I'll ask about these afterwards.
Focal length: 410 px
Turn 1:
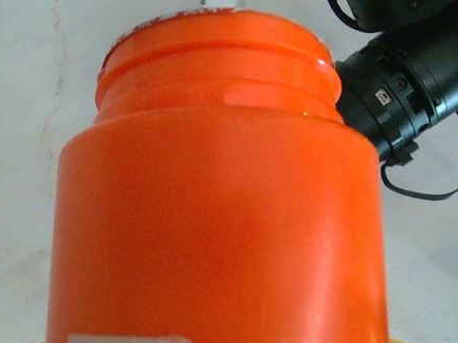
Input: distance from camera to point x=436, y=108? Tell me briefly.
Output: Looks like 205 millimetres.
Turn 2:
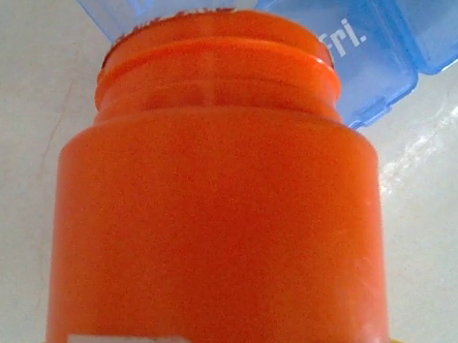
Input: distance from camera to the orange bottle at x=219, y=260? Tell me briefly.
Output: 51 millimetres, roughly.
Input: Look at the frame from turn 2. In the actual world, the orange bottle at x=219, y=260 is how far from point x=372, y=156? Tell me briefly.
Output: Approximately 32 millimetres.
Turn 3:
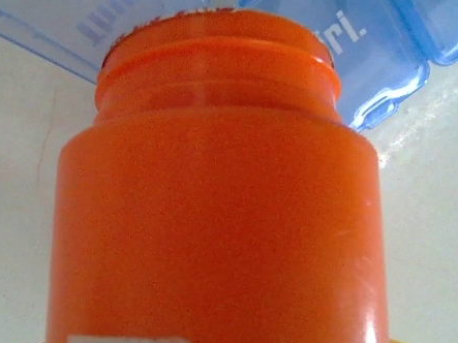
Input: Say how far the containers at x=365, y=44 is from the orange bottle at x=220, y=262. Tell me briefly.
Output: Close to 59 millimetres.
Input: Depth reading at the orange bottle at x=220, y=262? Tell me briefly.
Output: About 51 millimetres from the camera.
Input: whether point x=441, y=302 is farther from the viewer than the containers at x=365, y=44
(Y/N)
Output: Y.
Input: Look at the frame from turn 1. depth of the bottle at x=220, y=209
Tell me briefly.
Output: It's about 51 millimetres away.
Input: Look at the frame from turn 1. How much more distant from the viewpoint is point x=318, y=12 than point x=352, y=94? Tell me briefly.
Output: Point x=318, y=12 sits 307 millimetres further back.
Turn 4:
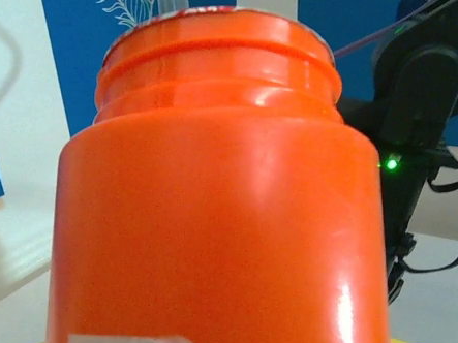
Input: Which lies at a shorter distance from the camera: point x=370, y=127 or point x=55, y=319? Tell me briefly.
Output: It looks like point x=55, y=319 is nearer.
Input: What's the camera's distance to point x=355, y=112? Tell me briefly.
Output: 274 millimetres.
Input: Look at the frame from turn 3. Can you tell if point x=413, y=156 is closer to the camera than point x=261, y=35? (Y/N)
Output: N.
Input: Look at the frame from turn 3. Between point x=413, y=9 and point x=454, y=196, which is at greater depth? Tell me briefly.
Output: Point x=454, y=196 is further.
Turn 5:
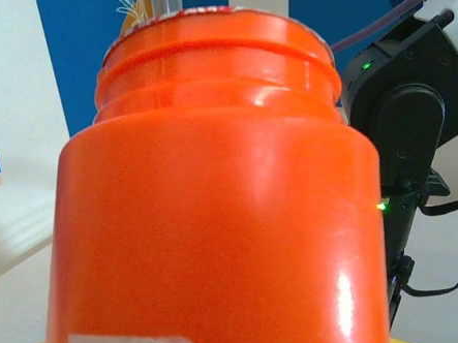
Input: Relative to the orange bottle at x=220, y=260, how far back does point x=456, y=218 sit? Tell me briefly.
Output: Looks like 545 millimetres.
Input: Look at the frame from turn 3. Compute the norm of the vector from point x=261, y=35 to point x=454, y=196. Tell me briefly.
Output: ~91 millimetres
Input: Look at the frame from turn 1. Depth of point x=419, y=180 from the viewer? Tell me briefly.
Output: 435 millimetres, roughly.
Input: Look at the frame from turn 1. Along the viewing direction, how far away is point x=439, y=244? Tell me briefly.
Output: It's roughly 399 millimetres from the lens.
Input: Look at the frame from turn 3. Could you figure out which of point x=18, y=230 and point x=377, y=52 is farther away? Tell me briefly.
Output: Probably point x=18, y=230.
